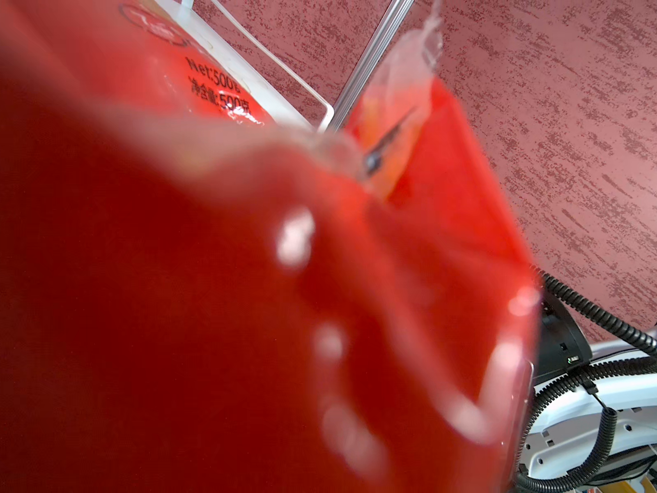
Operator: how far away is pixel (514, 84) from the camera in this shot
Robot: 592 millimeters
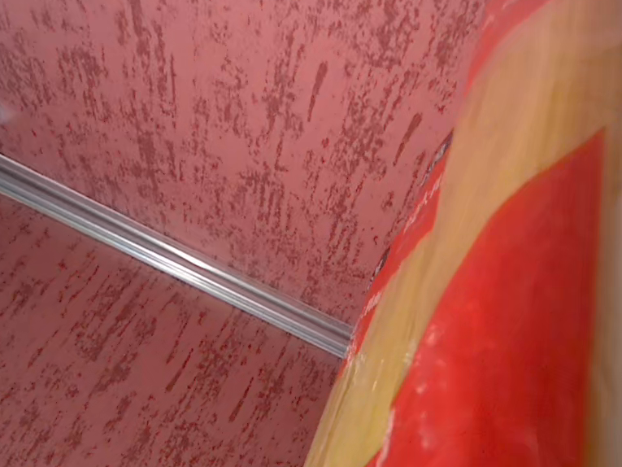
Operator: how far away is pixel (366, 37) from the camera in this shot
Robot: 444 millimeters
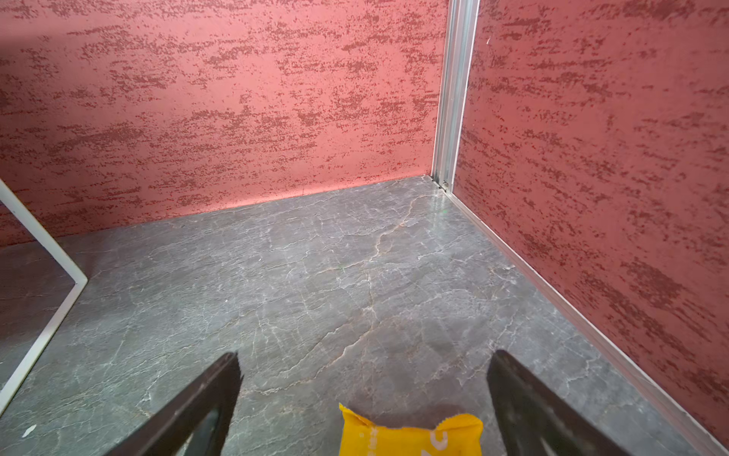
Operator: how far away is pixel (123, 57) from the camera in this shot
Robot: 328 millimeters
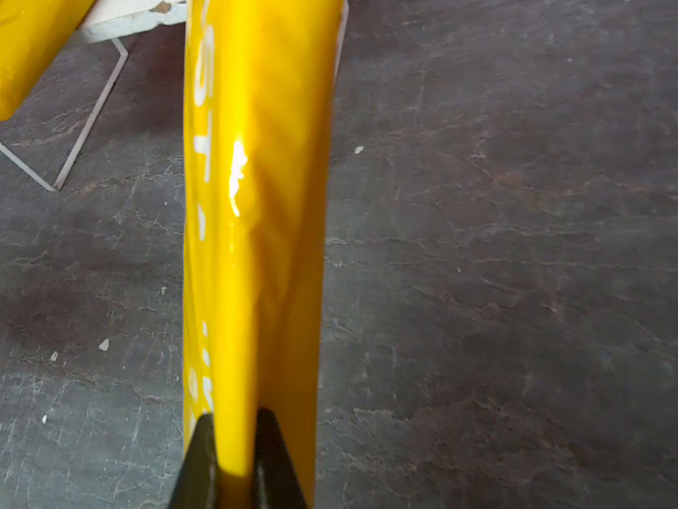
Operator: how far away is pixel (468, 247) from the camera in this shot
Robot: 290 millimeters
